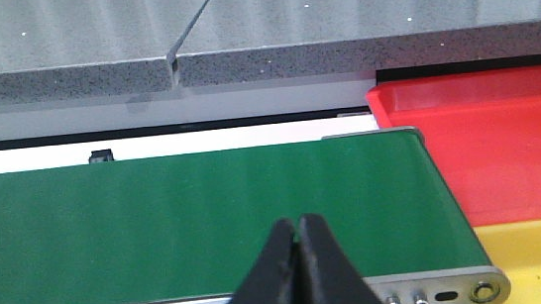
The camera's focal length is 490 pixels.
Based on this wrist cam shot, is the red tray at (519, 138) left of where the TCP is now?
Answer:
no
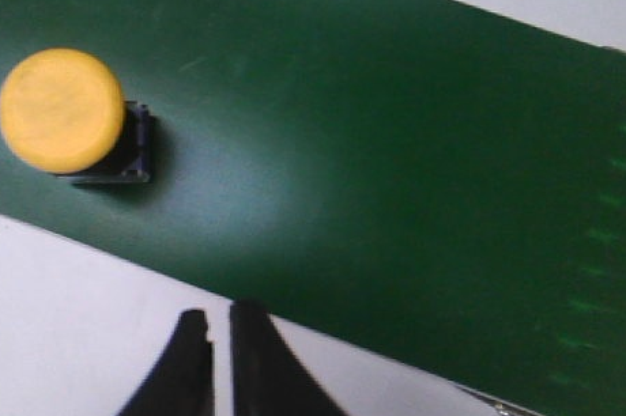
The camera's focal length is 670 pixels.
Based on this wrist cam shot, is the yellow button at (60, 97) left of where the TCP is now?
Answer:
yes
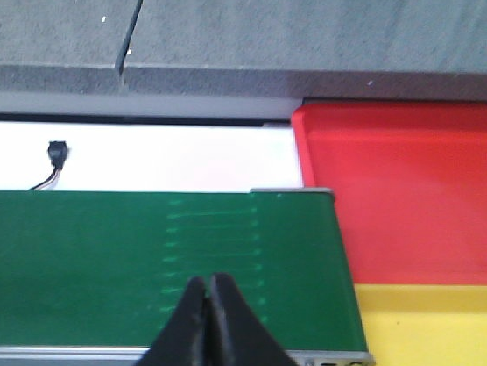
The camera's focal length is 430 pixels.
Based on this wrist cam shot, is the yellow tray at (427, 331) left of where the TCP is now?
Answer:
no
